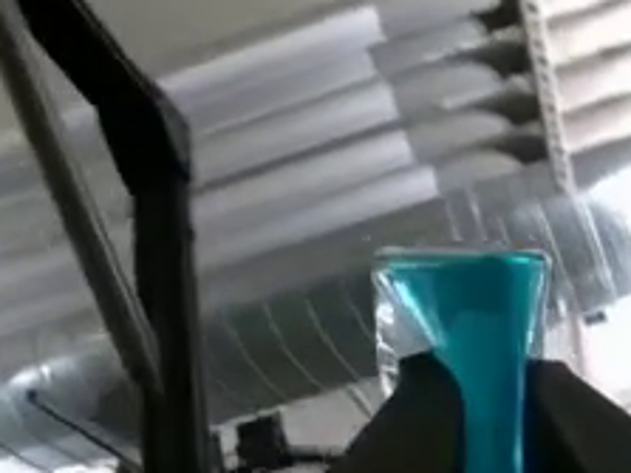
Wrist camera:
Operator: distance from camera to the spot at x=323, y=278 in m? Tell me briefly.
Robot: Estimated at 2.64 metres.
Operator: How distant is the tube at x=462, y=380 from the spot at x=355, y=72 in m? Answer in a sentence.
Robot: The distance is about 1.75 metres.
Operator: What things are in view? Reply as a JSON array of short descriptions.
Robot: ["clear and teal object", "dark gripper fingers", "black angled bar", "thin grey rod", "large silvery ribbed duct", "row of pale overhead tubes"]
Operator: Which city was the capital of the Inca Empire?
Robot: Cusco
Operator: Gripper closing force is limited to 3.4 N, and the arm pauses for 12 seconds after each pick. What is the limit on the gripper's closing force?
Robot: The gripper's closing force is limited to 3.4 N.
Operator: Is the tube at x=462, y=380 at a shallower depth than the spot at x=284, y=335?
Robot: yes
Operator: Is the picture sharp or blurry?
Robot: The picture is rather blurry and soft, with little fine detail.
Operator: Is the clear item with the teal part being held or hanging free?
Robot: Held between dark fingers
